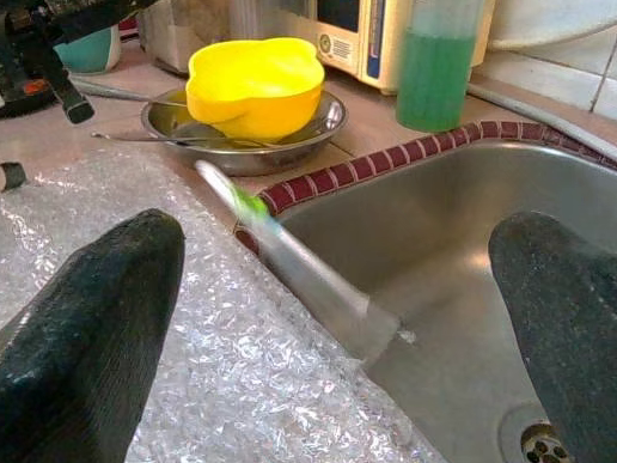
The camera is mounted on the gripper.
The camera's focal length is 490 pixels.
Find which of pixel <614, 175> and pixel <8, 79> lies farther from the camera. Answer: Pixel <614, 175>
Distance of pixel <614, 175> relative to pixel <380, 446>? Round it. Say it as you would aloud. Answer: Thirty-four centimetres
How far apart are pixel <524, 323> and pixel <8, 79> in real space, point to point? Round it. Say it as you would aloud. Answer: Twenty-seven centimetres
Determine whether pixel <107, 452> is positioned at a distance of less than 3 centimetres from the camera. Answer yes or no. Answer: No
What is the depth value of pixel <459, 233>? Round it. Say it as you would aloud. Answer: Forty-seven centimetres
how far away is pixel <107, 452> from pixel <513, 396>
Round it. Say it as you would aloud. Answer: Thirty-eight centimetres
Estimate depth: pixel <513, 396>. Round it. Say it as you would aloud. Answer: Thirty-eight centimetres
